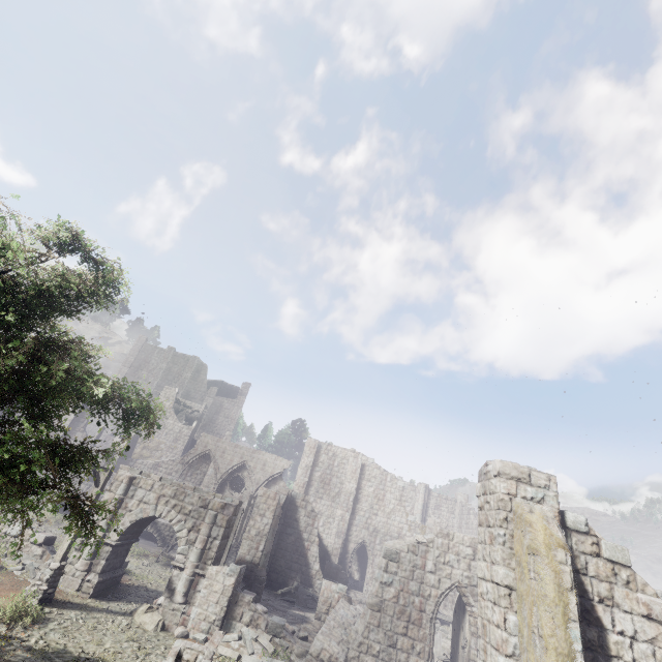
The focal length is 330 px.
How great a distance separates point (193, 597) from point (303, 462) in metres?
21.4

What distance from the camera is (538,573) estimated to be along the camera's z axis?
20.5 feet

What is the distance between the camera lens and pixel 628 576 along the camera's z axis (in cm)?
711

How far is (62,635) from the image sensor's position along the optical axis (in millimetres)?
10656

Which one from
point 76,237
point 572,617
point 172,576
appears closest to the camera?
point 76,237

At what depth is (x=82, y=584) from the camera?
1402cm

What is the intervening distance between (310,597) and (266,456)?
16.2 metres

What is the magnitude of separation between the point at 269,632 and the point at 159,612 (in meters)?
4.64

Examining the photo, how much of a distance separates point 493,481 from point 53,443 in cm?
910

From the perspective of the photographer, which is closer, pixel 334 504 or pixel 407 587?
pixel 407 587

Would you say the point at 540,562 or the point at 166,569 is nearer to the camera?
the point at 540,562

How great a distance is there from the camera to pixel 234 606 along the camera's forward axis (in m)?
14.1

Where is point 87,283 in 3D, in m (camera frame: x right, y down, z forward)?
(-4.77, -0.92, 6.49)

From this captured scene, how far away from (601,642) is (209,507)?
14.8 metres

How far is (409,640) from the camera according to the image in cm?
1344

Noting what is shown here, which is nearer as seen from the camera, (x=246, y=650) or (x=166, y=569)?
(x=246, y=650)

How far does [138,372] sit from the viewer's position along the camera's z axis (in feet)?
178

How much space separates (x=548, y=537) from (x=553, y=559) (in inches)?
14.3

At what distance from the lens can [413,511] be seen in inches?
1634

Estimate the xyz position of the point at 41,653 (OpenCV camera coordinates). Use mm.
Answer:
(-8141, 9073, 9320)

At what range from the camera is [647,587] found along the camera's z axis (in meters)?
7.02

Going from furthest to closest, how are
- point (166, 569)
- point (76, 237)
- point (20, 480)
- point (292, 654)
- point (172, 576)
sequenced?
point (166, 569) > point (172, 576) > point (292, 654) > point (76, 237) > point (20, 480)

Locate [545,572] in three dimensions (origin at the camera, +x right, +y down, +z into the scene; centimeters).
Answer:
(402, 453, 620)
